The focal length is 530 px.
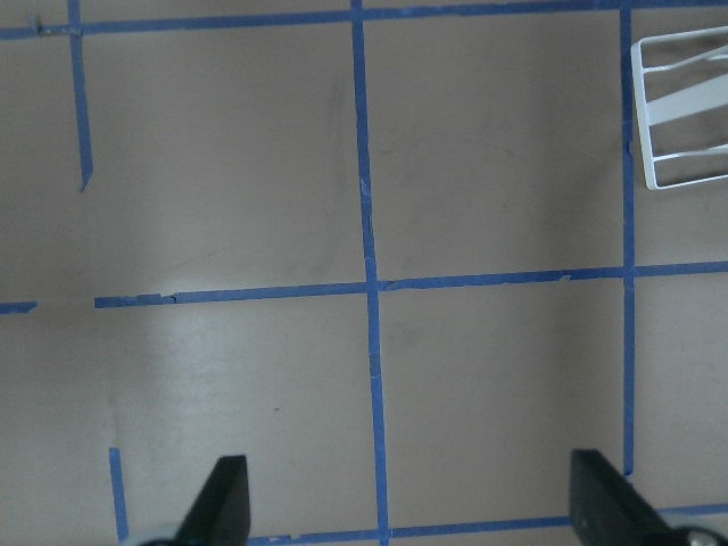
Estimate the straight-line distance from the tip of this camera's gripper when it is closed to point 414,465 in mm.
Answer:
366

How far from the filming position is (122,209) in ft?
1.546

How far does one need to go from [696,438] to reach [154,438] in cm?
51.9

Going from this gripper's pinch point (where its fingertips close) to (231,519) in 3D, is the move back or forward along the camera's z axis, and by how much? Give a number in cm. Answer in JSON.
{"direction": "back", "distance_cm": 3.3}

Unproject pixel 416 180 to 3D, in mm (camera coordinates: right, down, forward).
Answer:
(42, -81, 476)

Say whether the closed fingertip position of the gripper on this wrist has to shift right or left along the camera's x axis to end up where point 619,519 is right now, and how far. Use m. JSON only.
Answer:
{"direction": "right", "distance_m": 0.045}

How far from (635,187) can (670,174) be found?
3.4cm

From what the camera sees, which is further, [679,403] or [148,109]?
[679,403]

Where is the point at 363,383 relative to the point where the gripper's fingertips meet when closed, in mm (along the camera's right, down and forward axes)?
(-17, 47, 333)

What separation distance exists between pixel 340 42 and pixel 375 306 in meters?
0.237

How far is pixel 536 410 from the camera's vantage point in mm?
500

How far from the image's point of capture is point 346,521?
50.5cm

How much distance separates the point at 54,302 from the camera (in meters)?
0.477

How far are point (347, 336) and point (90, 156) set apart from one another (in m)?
0.280

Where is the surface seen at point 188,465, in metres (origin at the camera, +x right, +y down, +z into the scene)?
(-0.172, 0.185, 0.495)

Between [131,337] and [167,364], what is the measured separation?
41mm

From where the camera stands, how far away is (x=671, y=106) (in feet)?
1.407

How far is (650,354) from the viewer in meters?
0.498

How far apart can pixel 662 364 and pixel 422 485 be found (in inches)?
10.08

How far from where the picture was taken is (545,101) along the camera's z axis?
1.551 ft

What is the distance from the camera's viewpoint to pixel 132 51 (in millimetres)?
459

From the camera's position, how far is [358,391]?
0.493 meters

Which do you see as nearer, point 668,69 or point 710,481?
point 668,69

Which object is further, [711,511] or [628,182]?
[711,511]

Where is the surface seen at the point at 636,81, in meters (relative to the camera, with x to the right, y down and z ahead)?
(0.237, -0.168, 0.468)
